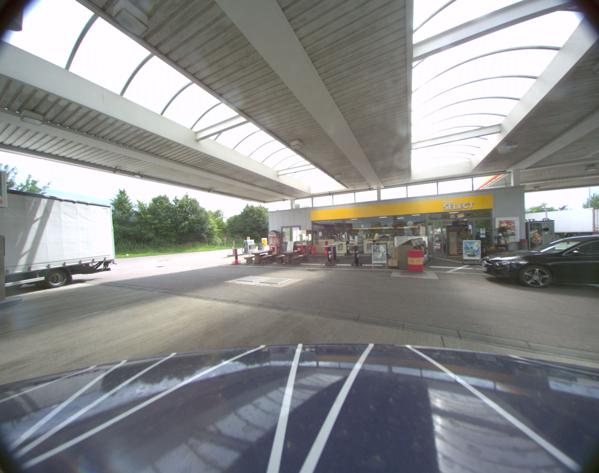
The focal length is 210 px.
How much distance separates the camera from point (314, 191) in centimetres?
1655

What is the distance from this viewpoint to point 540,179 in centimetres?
1392

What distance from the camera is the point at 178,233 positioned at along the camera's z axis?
30658 millimetres

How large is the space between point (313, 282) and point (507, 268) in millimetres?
6039

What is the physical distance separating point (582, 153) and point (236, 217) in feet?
136

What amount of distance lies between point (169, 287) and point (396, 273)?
948cm

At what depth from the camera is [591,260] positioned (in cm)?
535

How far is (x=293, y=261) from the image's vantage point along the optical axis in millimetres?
12969

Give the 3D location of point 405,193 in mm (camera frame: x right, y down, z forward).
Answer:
(7125, -3047, 14293)

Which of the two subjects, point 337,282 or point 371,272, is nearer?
point 337,282

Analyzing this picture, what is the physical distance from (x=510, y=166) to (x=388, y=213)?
637 cm

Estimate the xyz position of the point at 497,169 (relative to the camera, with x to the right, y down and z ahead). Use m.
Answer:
(10.70, -3.75, 11.46)

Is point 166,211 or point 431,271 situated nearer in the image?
point 431,271

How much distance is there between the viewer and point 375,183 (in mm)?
13318

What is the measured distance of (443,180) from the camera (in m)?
13.5

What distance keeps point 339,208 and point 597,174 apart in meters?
16.0

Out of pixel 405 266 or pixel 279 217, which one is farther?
pixel 279 217

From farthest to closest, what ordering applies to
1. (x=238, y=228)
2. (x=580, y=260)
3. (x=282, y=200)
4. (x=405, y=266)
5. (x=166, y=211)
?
1. (x=238, y=228)
2. (x=166, y=211)
3. (x=282, y=200)
4. (x=405, y=266)
5. (x=580, y=260)

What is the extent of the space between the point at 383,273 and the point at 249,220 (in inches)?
1344

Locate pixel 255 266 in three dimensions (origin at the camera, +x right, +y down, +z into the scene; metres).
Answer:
(-2.96, 1.81, 13.86)

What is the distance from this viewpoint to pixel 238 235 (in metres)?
41.0

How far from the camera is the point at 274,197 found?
56.1ft

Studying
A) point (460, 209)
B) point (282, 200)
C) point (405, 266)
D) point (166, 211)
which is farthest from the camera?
point (166, 211)
